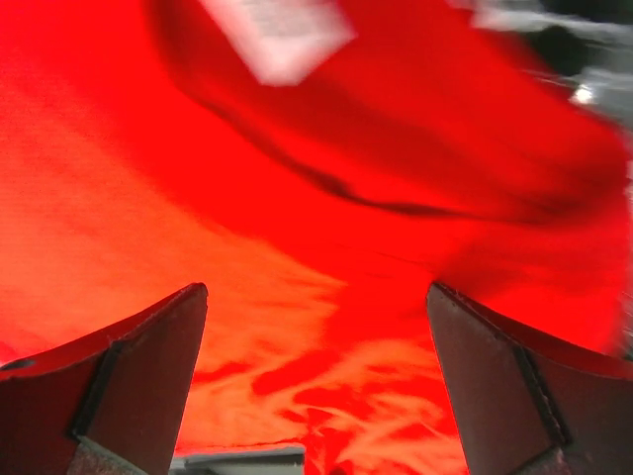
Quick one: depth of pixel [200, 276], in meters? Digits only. 0.204
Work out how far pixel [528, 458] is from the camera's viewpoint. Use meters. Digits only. 0.079
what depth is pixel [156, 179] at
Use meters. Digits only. 0.162
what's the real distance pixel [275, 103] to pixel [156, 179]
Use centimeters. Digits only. 7.0
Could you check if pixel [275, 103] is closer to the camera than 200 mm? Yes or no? yes
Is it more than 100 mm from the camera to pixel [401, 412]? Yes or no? yes
